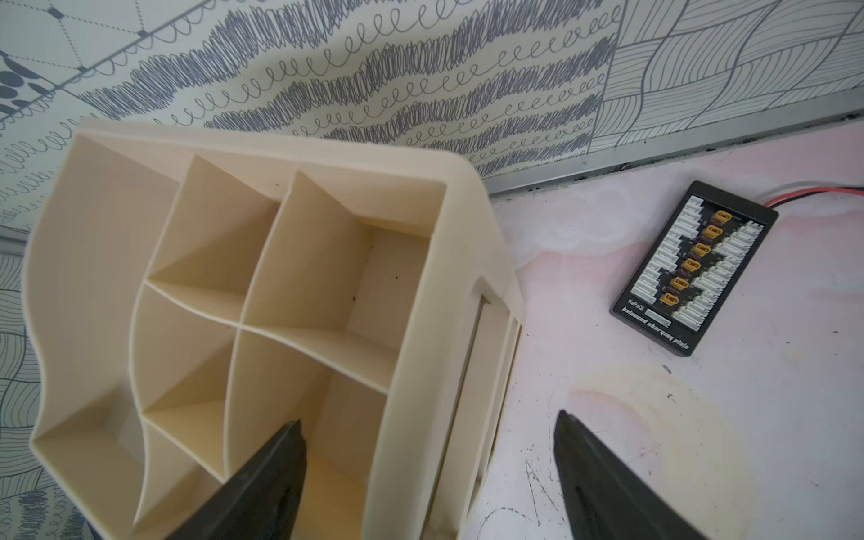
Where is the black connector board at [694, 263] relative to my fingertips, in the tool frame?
right 24 cm, down 3 cm, forward 18 cm
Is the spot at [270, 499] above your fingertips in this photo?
nope
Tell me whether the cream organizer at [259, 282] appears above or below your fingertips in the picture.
above
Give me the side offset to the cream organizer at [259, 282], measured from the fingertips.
left 5 cm
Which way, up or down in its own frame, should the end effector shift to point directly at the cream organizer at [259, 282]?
up
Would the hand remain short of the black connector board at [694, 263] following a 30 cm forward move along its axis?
nope
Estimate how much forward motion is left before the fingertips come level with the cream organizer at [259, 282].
about 2 cm
